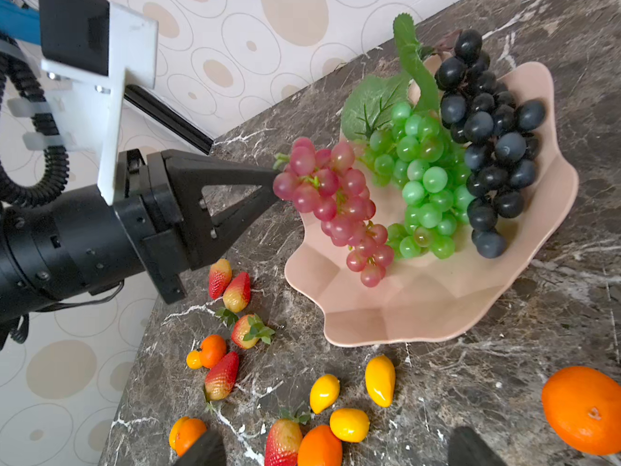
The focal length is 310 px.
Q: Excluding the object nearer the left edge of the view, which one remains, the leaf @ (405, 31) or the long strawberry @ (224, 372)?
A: the leaf
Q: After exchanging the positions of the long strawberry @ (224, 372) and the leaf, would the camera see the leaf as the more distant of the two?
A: yes
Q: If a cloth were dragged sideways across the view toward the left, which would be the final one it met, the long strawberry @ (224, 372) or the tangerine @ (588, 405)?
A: the long strawberry
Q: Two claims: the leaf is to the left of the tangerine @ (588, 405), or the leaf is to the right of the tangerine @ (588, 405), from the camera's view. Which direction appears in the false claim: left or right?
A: right
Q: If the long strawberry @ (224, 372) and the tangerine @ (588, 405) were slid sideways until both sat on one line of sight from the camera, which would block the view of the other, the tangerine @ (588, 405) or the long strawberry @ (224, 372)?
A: the tangerine
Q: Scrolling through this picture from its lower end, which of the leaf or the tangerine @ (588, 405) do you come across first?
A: the tangerine
